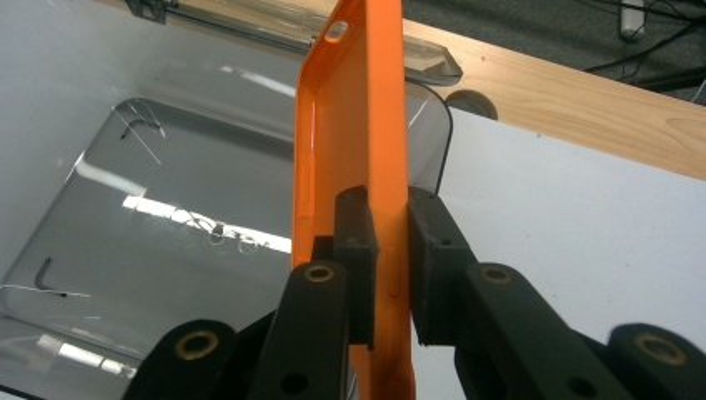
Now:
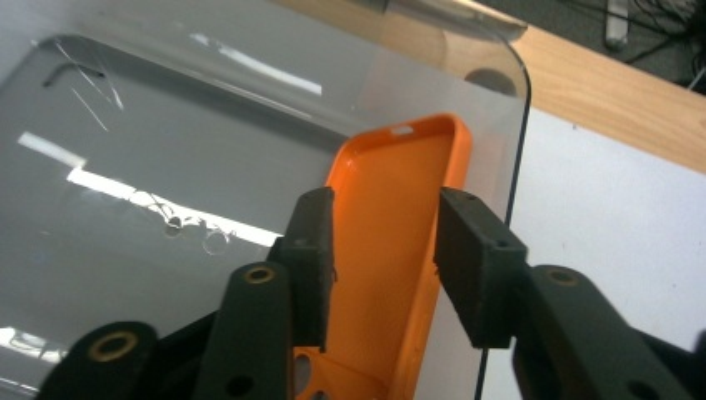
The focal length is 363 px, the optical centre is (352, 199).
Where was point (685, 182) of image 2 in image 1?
[642, 176]
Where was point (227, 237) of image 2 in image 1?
[255, 245]
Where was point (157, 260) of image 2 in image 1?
[206, 261]
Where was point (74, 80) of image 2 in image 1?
[140, 132]
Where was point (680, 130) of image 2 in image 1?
[646, 129]
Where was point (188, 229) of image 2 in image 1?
[227, 236]
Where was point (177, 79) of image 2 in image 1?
[213, 124]
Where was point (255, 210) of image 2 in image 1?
[275, 220]
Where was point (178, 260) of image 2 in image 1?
[221, 260]
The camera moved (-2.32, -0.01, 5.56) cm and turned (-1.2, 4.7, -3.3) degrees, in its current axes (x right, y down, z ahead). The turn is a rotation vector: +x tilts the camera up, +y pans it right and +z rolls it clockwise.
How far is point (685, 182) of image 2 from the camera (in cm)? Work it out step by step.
In image 1: (642, 176)
Lens distortion: small
With the camera's turn undone = (642, 176) rotated by (1.2, -4.7, 3.3) degrees = (597, 185)
Shift in x = 597 − 685 = -88 px
Pixels from centre = 597 − 352 = 245 px
Depth = (focal length × move right − pixels from centre × move ahead) ÷ shift = (363 × (-2.32) − 245 × 5.56) ÷ (-88) = (-842.16 − 1362.2) ÷ (-88) = -2204.36 ÷ (-88) = 25.0 cm
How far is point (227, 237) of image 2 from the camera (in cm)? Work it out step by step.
In image 1: (255, 245)
Lens distortion: small
With the camera's turn undone = (255, 245) rotated by (1.2, -4.7, 3.3) degrees = (220, 232)
Shift in x = 220 − 227 = -7 px, too small to triangulate
Depth by eye ≈ 18.2 cm
